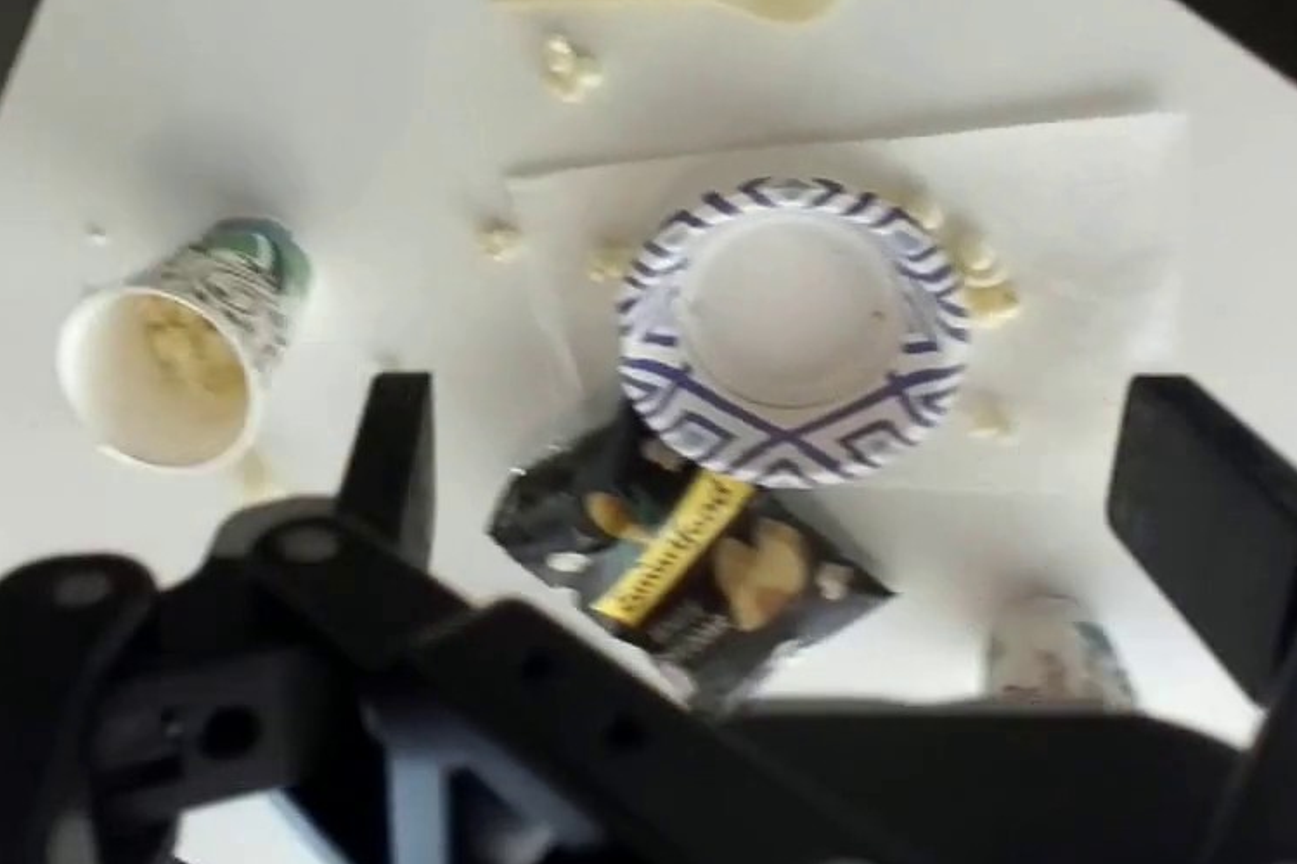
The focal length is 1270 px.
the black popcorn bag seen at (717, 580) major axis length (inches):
5.9
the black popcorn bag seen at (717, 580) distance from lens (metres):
0.606
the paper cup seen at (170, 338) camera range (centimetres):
59.4
